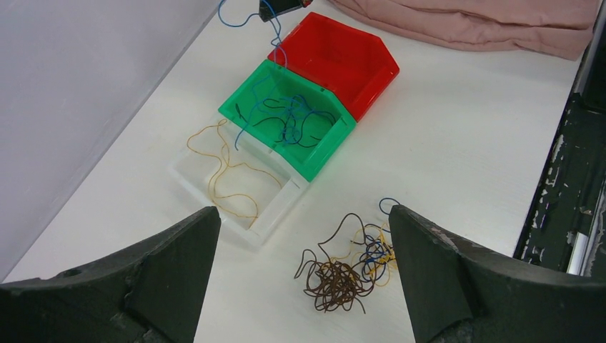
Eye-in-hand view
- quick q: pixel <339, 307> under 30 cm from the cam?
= nope
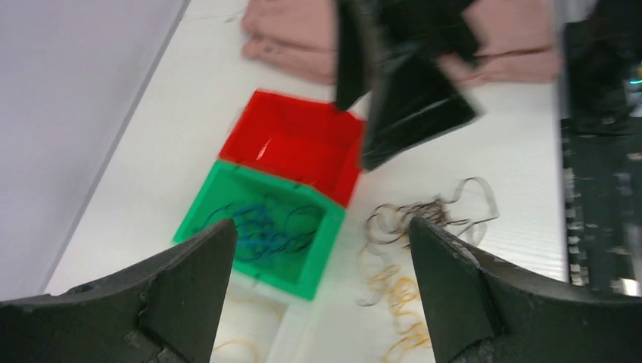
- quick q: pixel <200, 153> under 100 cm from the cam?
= yep
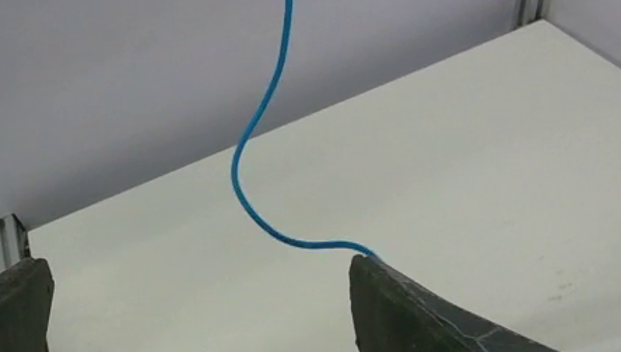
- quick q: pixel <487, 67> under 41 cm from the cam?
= nope
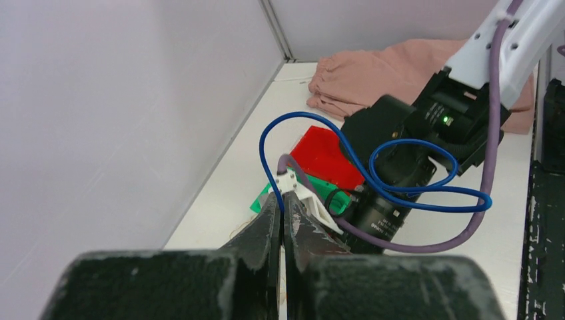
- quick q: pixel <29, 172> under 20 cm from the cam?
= nope
